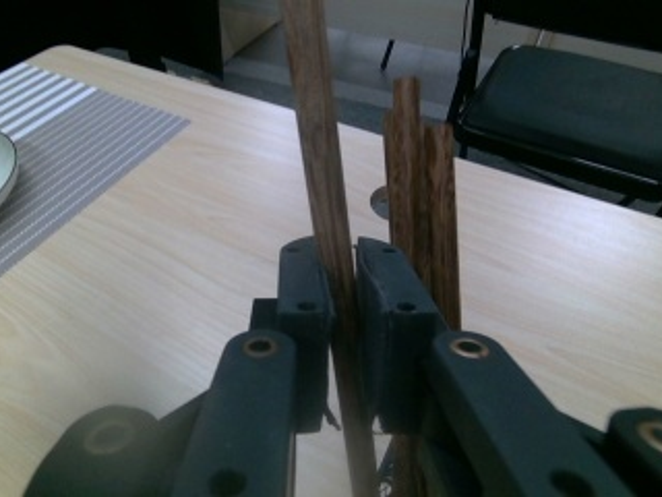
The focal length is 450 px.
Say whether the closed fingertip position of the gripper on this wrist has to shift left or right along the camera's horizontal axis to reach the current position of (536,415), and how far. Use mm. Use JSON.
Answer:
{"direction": "right", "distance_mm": 25}

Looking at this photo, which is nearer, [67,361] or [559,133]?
[67,361]

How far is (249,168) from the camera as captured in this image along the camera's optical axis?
1.411 ft

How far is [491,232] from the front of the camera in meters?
0.379

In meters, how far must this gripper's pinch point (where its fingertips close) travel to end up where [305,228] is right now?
0.268

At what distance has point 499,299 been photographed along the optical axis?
33.6 centimetres

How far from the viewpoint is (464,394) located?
62 millimetres

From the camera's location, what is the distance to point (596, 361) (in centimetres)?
30.5

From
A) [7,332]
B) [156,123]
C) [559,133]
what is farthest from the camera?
[559,133]

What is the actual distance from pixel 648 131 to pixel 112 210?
0.926 metres

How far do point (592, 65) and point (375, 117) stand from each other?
74.8cm

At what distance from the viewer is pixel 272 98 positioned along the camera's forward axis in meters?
1.725

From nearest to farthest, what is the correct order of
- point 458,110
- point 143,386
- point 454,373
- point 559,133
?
point 454,373
point 143,386
point 559,133
point 458,110

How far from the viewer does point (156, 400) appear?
0.279 meters

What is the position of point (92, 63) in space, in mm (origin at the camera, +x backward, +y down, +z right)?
(-571, -247, -318)

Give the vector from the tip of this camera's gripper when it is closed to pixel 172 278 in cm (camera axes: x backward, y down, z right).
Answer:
(-22.9, 1.7, -12.4)

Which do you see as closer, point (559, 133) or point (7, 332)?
point (7, 332)

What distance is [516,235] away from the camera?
14.91 inches

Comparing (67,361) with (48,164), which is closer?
(67,361)

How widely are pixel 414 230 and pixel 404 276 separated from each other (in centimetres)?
2.9

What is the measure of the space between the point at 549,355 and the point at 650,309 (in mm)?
89

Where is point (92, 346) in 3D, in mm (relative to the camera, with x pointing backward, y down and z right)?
(-302, 69, -167)

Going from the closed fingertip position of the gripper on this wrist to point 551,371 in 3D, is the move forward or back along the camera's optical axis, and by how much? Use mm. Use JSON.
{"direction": "forward", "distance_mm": 188}

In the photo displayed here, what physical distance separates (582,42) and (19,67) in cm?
135.6

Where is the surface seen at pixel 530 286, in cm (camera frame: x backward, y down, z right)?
(-34.4, 2.8, 14.7)

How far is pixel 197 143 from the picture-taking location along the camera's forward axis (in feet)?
1.496
